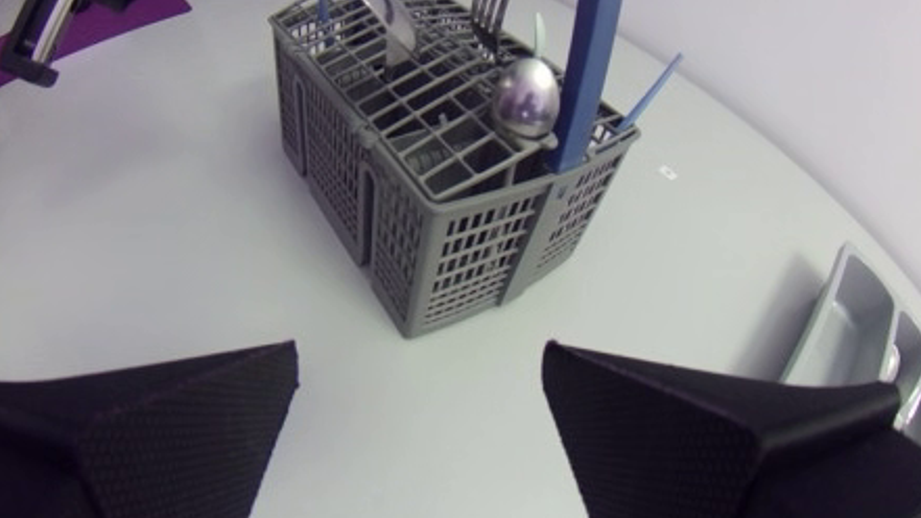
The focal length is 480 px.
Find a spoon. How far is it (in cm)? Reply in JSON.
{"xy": [527, 88], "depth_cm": 18.5}
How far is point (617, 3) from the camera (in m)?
0.16
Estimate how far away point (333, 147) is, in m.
0.27
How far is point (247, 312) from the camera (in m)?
0.28
